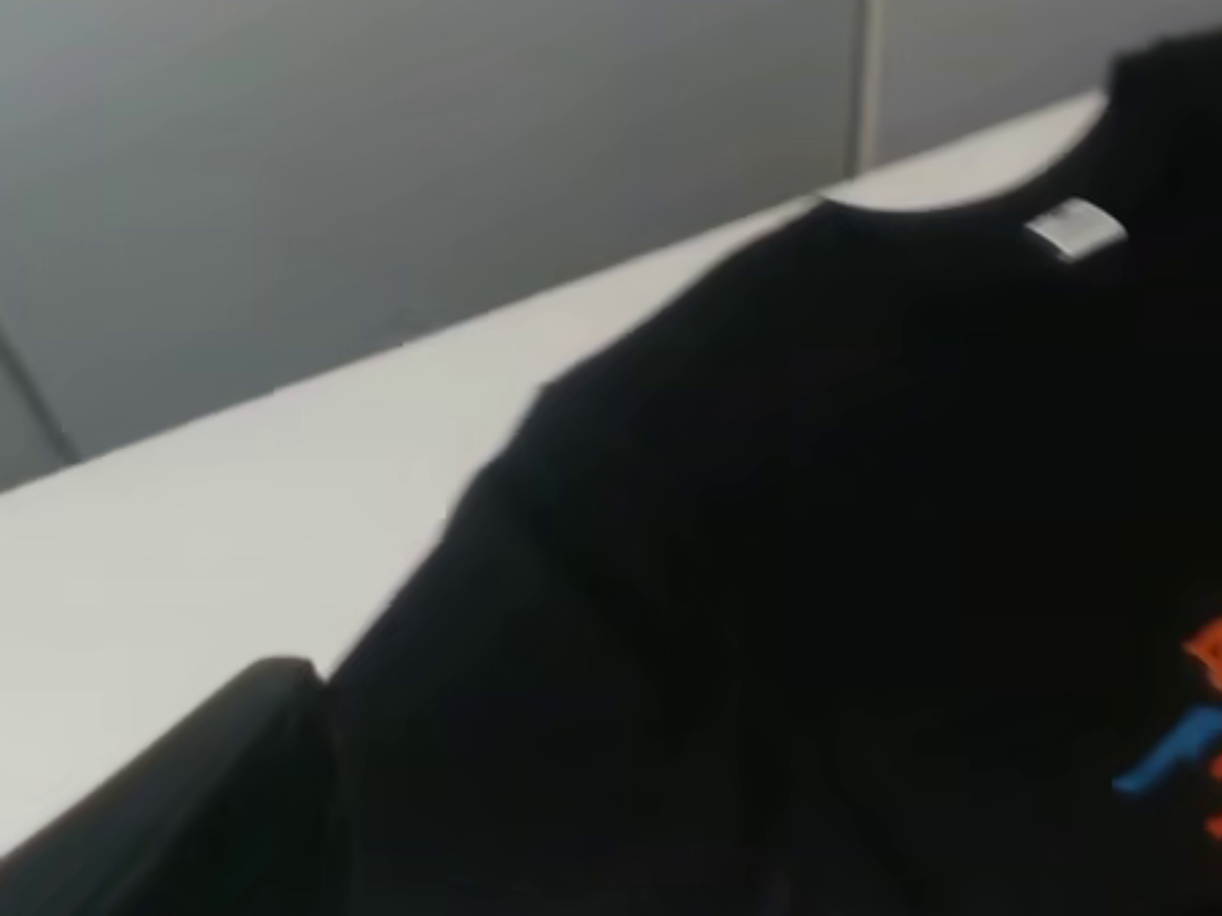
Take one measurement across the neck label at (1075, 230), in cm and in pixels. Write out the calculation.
Real span ≈ 2.4 cm
Edge pixels: (1049, 246), (1107, 212)
Apparent span = sqrt((1107 - 1049)^2 + (246 - 212)^2) = 67 px
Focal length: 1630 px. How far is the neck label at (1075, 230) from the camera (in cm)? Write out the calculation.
Depth = focal length * real span / apparent span = 1630 * 2.4 / 67 = 58.4 cm
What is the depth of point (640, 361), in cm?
54.3
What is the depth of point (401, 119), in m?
0.640
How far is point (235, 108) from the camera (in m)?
0.601
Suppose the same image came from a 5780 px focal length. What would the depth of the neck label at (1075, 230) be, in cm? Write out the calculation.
Depth = focal length * real span / apparent span = 5780 * 2.4 / 67 = 207.0 cm
